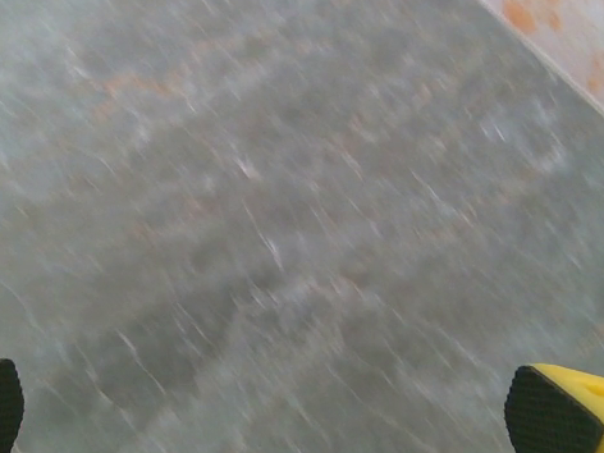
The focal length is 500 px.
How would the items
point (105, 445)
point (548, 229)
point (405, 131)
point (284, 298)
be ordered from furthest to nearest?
point (405, 131) → point (548, 229) → point (284, 298) → point (105, 445)

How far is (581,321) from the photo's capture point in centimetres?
19.1

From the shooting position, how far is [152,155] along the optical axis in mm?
212

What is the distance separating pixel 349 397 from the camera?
6.69 inches

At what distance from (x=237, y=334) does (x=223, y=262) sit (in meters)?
0.028

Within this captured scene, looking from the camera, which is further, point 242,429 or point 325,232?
point 325,232

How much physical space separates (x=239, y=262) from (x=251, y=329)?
0.026m

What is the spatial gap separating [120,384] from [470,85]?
20.8cm

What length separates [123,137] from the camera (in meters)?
0.216

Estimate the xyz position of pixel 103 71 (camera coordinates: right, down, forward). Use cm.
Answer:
(-9.8, -7.7, 23.6)

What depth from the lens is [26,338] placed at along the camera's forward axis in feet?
0.553

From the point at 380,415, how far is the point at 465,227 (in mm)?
83

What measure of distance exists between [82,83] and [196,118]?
0.061 m

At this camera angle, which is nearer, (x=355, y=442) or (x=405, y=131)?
(x=355, y=442)

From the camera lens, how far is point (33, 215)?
0.193 metres

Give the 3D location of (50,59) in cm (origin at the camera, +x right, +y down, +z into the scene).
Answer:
(-12.7, -8.4, 23.7)

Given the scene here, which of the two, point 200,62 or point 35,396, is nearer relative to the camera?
point 35,396

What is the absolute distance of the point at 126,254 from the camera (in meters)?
0.188

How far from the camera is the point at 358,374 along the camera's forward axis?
0.174 metres

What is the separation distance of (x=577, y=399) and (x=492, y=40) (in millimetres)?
237

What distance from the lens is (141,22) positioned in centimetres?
25.7

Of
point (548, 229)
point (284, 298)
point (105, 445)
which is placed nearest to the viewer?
point (105, 445)

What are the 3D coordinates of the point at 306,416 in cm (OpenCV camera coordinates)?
(0.1, 6.1, 16.5)
